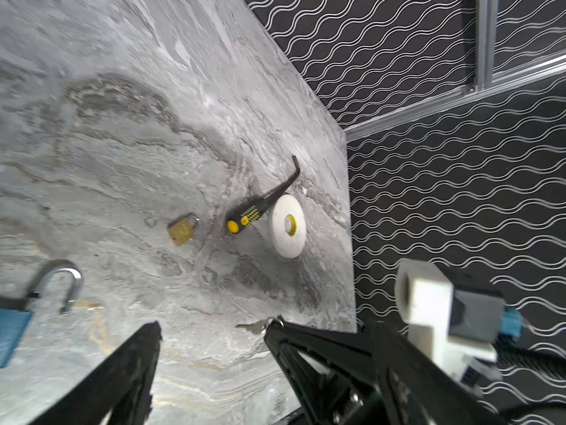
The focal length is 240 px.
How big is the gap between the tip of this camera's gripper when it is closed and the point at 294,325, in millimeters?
101

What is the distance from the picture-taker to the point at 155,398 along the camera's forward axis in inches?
9.82

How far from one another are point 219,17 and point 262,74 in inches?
4.81

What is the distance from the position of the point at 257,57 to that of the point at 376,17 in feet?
1.008

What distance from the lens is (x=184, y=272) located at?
0.293 meters

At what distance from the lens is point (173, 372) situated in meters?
0.269

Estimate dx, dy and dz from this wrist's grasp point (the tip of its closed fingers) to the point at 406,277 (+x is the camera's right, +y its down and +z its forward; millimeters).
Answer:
(85, -8, 62)

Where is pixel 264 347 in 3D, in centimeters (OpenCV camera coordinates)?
(-3.2, 20.3, 39.6)

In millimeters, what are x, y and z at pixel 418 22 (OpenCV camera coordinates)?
(318, -419, 560)

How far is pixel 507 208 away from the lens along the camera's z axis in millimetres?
615

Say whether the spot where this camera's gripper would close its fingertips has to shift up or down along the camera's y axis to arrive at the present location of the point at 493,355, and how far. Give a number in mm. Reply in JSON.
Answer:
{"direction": "down", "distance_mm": 27}

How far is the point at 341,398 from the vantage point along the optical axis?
17.6cm

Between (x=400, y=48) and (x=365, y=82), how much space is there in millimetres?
117

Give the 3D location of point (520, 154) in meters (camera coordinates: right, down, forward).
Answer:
(0.586, -0.136, 0.626)

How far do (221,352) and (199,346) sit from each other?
0.040 m

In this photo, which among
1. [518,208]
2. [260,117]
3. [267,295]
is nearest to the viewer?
[267,295]

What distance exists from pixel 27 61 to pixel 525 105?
3.205 feet

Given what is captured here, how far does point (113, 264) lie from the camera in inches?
9.00

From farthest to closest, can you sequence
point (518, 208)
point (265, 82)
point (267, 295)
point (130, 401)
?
point (518, 208), point (265, 82), point (267, 295), point (130, 401)

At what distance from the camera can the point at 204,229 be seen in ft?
1.059

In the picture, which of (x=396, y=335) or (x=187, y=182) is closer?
(x=396, y=335)

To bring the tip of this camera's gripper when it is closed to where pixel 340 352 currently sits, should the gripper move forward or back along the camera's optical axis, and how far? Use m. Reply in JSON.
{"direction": "forward", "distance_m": 0.080}

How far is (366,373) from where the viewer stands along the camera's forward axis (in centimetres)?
16.4

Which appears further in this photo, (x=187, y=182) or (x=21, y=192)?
(x=187, y=182)

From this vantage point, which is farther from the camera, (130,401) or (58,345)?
(58,345)

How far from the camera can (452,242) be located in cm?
66.7

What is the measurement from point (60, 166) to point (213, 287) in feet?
0.692
